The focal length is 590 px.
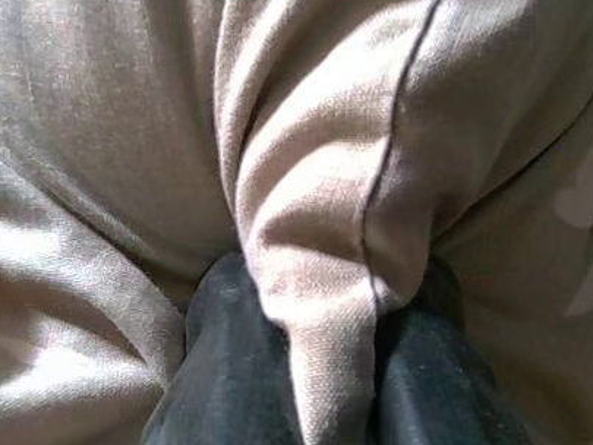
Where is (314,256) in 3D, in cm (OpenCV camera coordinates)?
(0.2, 0.4, 6.3)

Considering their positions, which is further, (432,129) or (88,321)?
(88,321)

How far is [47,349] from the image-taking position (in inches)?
3.40

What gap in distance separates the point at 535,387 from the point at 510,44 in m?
0.062

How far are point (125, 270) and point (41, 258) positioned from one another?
0.039 ft

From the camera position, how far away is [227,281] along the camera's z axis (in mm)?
78

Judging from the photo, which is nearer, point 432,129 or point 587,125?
point 432,129

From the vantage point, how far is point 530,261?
9.6 centimetres

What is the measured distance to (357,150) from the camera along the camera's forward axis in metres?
0.063

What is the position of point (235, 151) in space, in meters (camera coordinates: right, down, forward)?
(-0.008, -0.009, 0.073)

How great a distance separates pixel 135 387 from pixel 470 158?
0.058m

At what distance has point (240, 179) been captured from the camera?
72 millimetres

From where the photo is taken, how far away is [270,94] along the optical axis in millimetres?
70

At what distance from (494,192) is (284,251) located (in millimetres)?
38

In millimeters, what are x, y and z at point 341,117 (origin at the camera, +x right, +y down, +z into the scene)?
(5, -11, 64)

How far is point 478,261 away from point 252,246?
4.0 centimetres

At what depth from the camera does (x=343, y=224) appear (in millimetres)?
62

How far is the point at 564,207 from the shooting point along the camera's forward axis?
9.6 cm

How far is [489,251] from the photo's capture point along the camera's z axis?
0.299 feet

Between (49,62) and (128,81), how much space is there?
0.48 inches
